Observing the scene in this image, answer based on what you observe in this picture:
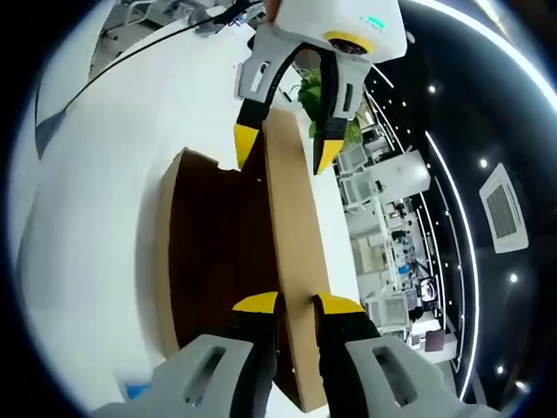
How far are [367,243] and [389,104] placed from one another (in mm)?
4494

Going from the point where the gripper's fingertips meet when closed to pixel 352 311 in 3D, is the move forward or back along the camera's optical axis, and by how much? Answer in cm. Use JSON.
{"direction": "back", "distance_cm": 5.0}

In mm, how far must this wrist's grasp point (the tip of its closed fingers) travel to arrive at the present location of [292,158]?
107

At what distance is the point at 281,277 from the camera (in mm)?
113

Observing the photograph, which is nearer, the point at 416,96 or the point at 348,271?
the point at 348,271

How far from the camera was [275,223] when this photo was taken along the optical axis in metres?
0.12

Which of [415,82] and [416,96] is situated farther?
[416,96]

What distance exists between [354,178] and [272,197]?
3.03 m

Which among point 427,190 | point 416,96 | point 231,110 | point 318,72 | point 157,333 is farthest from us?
point 427,190

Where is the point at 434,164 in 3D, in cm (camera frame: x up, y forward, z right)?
(130.9, 380.7, 397.6)

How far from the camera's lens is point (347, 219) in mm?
3119

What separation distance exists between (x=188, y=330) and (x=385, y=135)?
6.32m

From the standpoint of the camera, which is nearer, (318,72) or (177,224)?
(177,224)

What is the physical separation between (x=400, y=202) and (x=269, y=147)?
5941 mm

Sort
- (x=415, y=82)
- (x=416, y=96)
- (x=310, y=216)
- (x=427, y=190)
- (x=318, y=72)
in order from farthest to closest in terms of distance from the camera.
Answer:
1. (x=427, y=190)
2. (x=416, y=96)
3. (x=415, y=82)
4. (x=318, y=72)
5. (x=310, y=216)

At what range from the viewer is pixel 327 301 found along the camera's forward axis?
0.09 metres

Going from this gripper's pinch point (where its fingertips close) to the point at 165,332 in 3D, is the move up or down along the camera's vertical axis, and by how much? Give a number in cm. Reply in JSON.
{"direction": "down", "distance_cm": 9.8}

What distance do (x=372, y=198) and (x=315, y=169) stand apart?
2874mm

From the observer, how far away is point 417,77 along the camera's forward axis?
8.252ft

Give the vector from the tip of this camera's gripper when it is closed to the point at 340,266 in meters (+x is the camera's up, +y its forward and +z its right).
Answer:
(-0.183, 0.630, 0.205)

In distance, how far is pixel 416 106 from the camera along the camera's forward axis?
329.2 cm

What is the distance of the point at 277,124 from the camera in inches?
6.65

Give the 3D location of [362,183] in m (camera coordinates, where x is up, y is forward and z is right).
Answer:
(0.467, 2.866, 1.185)

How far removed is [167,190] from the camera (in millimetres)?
213

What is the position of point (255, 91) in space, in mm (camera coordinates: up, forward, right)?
(93, 117, -27)

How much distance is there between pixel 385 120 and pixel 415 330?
5898 millimetres

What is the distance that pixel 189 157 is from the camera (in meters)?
0.23
